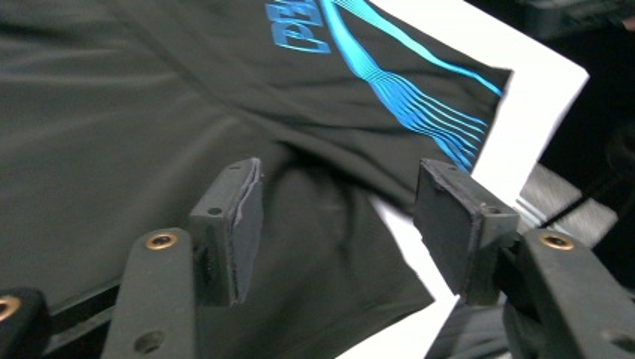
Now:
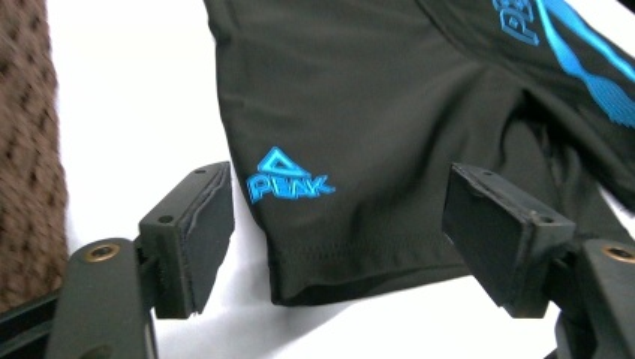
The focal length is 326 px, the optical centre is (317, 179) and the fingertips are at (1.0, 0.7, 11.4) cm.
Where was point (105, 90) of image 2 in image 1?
out of view
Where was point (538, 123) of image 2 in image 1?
[317, 167]
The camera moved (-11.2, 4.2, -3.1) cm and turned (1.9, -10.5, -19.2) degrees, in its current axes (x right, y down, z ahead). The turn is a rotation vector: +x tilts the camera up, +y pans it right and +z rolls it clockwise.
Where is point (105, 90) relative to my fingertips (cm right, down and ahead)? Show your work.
Same point in image 1: out of view, so can't triangulate
Depth by eye ≈ 15.1 cm
Right of the camera = (x − centre x) × depth ÷ focal length = (105 − 317) × 15.1 ÷ 326 = -9.8 cm
Down from the camera = (y − centre y) × depth ÷ focal length = (90 − 179) × 15.1 ÷ 326 = -4.1 cm
Offset = (right, down, depth) − fingertips = (-9.8, -4.1, 15.1) − (1.0, 0.7, 11.4) = (-10.8, -4.8, 3.7) cm
Is that point where the fingertips would close? no
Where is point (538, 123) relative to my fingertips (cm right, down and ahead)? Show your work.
Same point in image 1: (317, 167)
Lens distortion: small
With the camera's turn undone = (317, 167) rotated by (-1.9, 10.5, 19.2) degrees = (379, 188)
Shift in x = 379 − 538 = -159 px
Pixels from centre = 379 − 317 = 62 px
Depth = (focal length × move right − pixels from centre × move ahead) ÷ shift = (326 × (-11.2) − 62 × (-3.1)) ÷ (-159) = (-3651.2 − (-192.2)) ÷ (-159) = -3459 ÷ (-159) = 21.8 cm
Right of the camera = (x − centre x) × depth ÷ focal length = (538 − 317) × 21.8 ÷ 326 = 14.8 cm
Down from the camera = (y − centre y) × depth ÷ focal length = (123 − 179) × 21.8 ÷ 326 = -3.7 cm
Offset = (right, down, depth) − fingertips = (14.8, -3.7, 21.8) − (1.0, 0.7, 11.4) = (13.8, -4.4, 10.4) cm
Is that point where the fingertips would close? no
